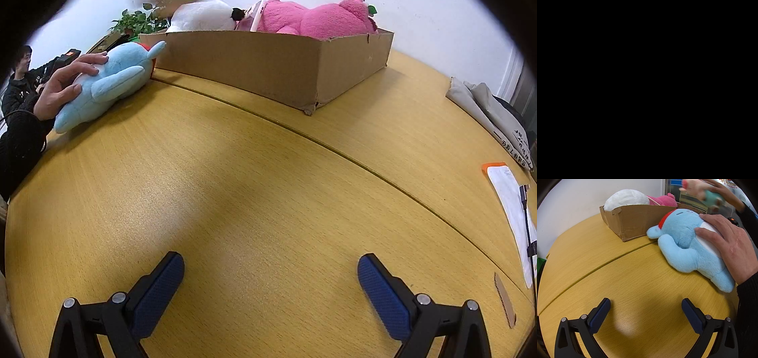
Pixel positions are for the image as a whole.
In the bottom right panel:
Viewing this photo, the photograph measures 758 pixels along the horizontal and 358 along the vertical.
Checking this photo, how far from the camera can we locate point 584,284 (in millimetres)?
128

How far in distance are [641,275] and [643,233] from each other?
0.408ft

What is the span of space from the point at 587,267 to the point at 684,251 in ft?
0.629

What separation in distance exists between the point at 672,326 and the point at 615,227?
25.4 cm

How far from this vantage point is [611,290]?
4.92 inches

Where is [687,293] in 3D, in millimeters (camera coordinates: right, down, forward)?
(68, 32, 123)

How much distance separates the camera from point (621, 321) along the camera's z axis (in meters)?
0.099

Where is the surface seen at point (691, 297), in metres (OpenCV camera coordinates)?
(0.074, 0.038, 0.119)

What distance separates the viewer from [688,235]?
4.83 inches

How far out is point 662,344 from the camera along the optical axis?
0.265 feet

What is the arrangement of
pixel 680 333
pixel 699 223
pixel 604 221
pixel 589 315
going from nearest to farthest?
pixel 589 315, pixel 680 333, pixel 699 223, pixel 604 221

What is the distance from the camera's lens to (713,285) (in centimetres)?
13.0

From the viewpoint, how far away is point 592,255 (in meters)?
0.173

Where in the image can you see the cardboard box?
[636,220]

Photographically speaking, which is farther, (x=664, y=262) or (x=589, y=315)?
(x=664, y=262)

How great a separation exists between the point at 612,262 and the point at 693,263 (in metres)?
0.151

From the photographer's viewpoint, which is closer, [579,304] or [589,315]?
[589,315]

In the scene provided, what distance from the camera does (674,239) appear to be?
14.3cm
